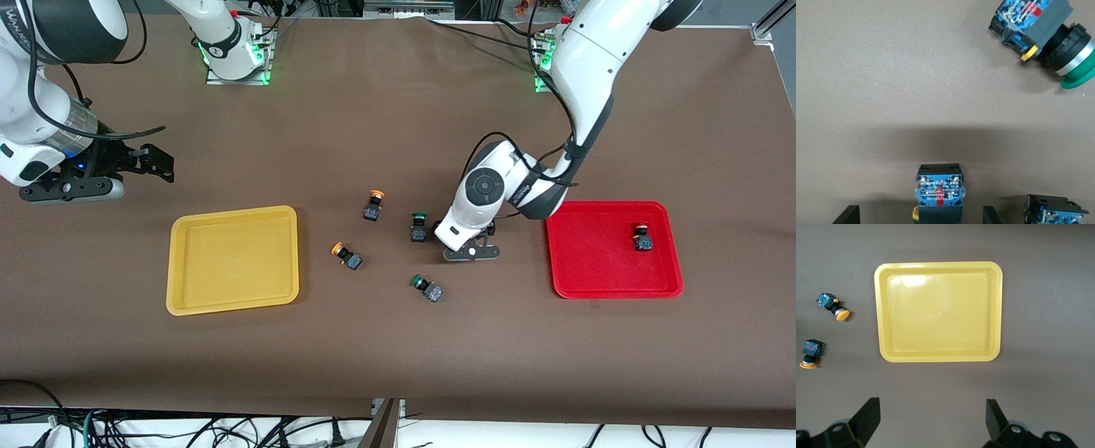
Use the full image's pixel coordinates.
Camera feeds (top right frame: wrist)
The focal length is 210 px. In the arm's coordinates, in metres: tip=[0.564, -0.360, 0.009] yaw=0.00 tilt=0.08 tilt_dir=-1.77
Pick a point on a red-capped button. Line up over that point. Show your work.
Red-capped button: at (939, 208)
Spot straight below the gripper: (921, 210)
Offset right in the image: about 0.014 m
Offset up in the image: about 0.008 m
Image right, in the arm's axes = (cos(yaw), sin(yaw)) = (cos(0.00), sin(0.00)) = (1.000, 0.000)
Image up, in the arm's axes = (-sin(yaw), cos(yaw)) = (0.000, 1.000)
Move = offset right * image right + offset up * image up = 0.014 * (1.000, 0.000) + 0.008 * (0.000, 1.000) = (0.014, 0.008) m
Goal = tip + move = (0.564, -0.360) + (0.014, 0.008) = (0.578, -0.352) m
Length of the move = sqrt(0.014^2 + 0.008^2) = 0.016 m
Lined up before the move (within 0.02 m)? 0.016 < 0.02, so yes
